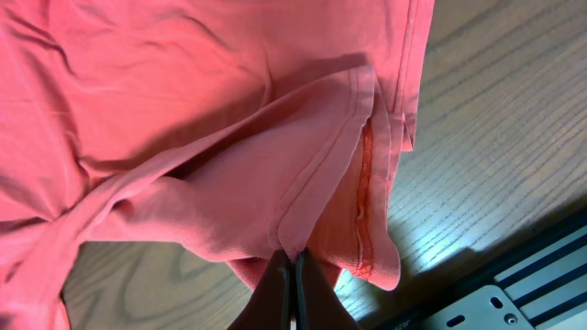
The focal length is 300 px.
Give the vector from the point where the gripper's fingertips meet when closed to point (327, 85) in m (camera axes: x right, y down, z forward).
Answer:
(0.030, -0.098, 0.146)

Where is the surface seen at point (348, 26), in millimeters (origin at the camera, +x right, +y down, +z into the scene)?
(46, -110, 237)

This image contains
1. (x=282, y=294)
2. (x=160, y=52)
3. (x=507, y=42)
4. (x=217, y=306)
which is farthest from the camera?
(x=217, y=306)

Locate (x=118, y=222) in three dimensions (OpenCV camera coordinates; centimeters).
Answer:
(-16.7, 5.7, 28.7)

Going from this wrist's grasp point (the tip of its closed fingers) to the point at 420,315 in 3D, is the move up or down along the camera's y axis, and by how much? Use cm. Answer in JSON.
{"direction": "down", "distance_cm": 10.0}

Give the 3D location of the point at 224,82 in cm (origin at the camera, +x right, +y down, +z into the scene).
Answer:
(-6.1, -7.3, 27.0)

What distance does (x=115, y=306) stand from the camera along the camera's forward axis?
351mm

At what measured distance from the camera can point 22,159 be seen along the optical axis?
0.319m

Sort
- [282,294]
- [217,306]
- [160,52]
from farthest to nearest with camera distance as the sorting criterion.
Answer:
[217,306]
[160,52]
[282,294]

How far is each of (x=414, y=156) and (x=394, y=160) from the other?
0.018m

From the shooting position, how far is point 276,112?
0.252m

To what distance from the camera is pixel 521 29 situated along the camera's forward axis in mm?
223

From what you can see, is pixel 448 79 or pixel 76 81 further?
pixel 76 81

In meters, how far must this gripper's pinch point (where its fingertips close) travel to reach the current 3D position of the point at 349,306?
0.230

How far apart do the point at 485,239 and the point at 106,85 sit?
1.233ft

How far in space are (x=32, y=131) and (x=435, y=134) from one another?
1.302ft

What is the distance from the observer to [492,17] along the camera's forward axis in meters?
0.225

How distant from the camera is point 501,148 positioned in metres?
0.240

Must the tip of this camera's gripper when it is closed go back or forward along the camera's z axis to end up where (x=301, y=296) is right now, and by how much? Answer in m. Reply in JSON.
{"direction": "back", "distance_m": 0.029}

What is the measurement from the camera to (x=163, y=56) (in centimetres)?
27.1

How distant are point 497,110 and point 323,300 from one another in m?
0.246

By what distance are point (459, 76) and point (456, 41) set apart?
2.7 centimetres

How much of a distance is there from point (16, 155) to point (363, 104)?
0.365 m

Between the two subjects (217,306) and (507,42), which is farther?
(217,306)

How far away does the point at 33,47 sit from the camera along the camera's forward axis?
282 millimetres

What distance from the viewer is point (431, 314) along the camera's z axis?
0.832 feet

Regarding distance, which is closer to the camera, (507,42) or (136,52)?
(507,42)
